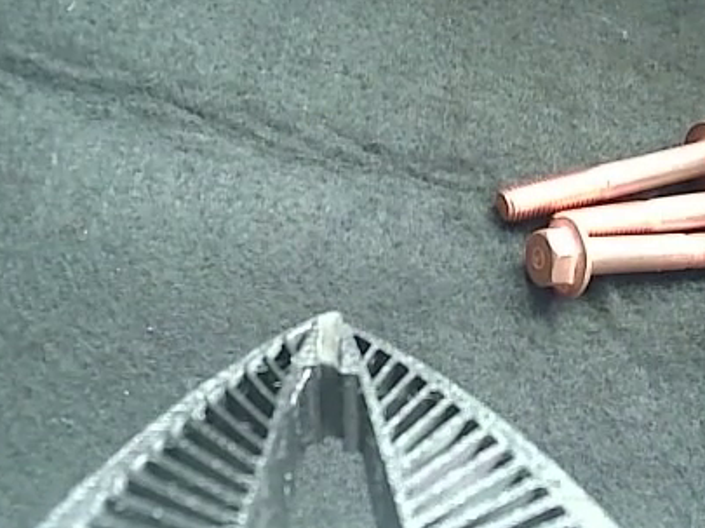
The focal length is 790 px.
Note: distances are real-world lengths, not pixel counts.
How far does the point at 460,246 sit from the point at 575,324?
0.034m

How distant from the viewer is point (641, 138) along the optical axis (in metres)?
0.218

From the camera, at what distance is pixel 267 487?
10.0cm

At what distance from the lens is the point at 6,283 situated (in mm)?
165

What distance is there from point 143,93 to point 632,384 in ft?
0.443

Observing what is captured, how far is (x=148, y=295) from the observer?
0.169 m

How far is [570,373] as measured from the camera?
188 mm

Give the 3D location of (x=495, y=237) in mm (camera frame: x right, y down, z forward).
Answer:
(36, -7, 195)

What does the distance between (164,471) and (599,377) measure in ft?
0.406

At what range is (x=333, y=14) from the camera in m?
0.205

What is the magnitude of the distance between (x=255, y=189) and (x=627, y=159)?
0.098 metres

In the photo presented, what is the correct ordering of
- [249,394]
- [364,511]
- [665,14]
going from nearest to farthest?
[249,394] < [364,511] < [665,14]

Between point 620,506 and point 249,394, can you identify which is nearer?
point 249,394

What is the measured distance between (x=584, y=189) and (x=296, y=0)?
3.49 inches

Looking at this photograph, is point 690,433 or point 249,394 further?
point 690,433

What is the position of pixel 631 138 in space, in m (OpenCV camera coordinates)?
(0.079, -0.035, 0.218)

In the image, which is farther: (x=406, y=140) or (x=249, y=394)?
(x=406, y=140)

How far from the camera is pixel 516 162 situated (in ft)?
0.670

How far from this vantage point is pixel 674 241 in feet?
0.649

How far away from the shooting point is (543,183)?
0.642 feet

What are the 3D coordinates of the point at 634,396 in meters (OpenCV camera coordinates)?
(0.068, 0.032, 0.190)

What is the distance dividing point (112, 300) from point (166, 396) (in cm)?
2.3

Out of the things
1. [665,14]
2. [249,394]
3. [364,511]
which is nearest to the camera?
[249,394]
